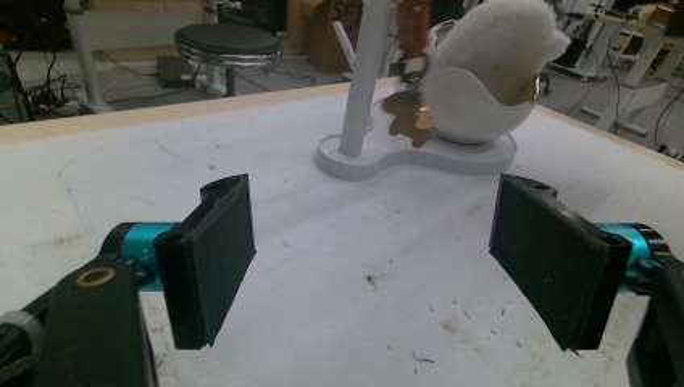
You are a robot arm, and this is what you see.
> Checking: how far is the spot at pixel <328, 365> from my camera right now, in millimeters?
166
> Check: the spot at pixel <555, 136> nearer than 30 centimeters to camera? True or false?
false
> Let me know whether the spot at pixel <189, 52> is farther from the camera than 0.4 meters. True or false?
true
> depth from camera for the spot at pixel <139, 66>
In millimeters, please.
2150
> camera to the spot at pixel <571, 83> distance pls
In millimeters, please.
3629
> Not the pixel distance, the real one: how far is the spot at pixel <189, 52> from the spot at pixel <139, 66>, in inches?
57.7
